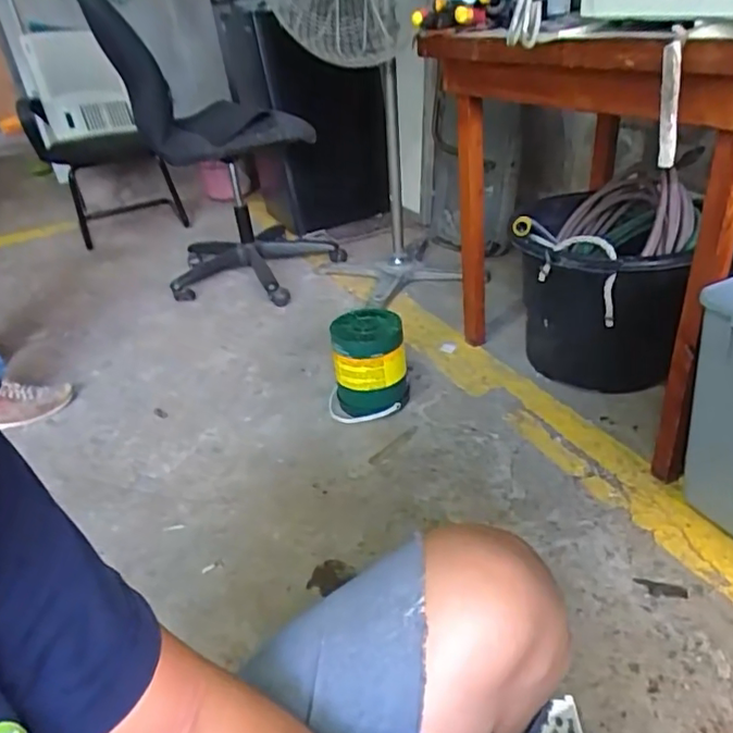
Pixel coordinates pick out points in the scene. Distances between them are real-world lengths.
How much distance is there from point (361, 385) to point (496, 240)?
91.6 cm

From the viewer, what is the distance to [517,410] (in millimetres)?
1374

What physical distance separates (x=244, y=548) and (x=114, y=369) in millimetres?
885

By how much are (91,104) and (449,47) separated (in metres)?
1.725

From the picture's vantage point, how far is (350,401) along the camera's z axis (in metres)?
1.401

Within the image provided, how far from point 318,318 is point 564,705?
1.274 meters

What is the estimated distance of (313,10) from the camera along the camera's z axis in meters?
1.721

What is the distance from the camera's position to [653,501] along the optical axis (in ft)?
3.598

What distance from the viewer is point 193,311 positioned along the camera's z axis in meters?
1.998

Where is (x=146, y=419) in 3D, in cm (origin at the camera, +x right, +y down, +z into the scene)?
(-53.8, 12.9, 148.8)

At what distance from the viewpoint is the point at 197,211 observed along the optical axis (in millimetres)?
2748

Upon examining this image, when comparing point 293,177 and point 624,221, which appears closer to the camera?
point 624,221

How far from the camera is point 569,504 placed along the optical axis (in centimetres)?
111.4

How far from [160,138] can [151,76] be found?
0.155 metres

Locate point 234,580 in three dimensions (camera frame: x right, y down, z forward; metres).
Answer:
(-0.227, 0.367, 1.047)

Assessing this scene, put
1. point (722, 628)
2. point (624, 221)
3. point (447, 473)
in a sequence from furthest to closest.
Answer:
point (624, 221), point (447, 473), point (722, 628)

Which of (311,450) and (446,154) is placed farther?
(446,154)

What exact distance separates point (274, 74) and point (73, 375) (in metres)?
1.085

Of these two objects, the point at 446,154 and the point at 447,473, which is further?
the point at 446,154

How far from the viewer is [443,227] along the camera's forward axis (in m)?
2.222

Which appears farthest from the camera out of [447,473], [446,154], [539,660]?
[446,154]

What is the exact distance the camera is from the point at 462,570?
383mm

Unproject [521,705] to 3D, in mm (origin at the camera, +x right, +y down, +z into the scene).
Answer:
(102, 223, 401)
